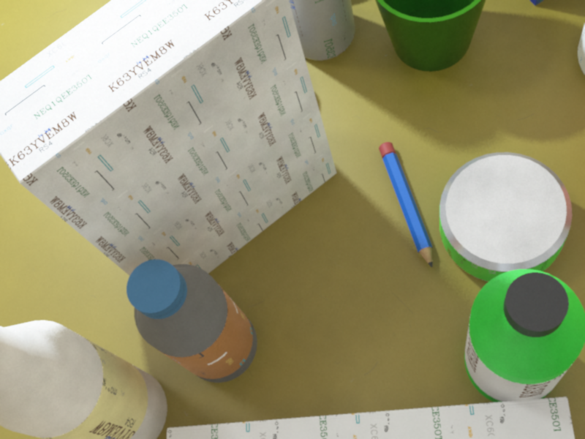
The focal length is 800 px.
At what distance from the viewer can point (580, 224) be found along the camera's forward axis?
0.550m

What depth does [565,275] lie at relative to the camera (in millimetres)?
539

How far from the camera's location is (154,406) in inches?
20.72

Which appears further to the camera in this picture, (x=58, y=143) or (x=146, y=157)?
(x=146, y=157)

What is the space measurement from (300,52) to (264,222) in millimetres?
165

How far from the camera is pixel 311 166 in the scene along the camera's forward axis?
0.559 m

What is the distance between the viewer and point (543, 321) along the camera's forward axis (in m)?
0.389

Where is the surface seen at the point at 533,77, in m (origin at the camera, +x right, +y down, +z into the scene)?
(0.179, -0.106, 0.596)

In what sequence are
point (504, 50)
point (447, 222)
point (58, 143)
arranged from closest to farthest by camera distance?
1. point (58, 143)
2. point (447, 222)
3. point (504, 50)

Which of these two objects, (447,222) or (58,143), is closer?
(58,143)

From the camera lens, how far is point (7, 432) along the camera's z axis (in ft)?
1.850

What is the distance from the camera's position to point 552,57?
599 mm

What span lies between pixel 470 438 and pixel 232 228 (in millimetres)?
207

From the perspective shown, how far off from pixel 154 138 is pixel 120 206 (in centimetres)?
5.0

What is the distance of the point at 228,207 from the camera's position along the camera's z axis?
525 millimetres

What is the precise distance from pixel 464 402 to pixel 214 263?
19.7cm

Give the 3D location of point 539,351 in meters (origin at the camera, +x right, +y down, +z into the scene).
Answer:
(0.126, 0.068, 0.410)
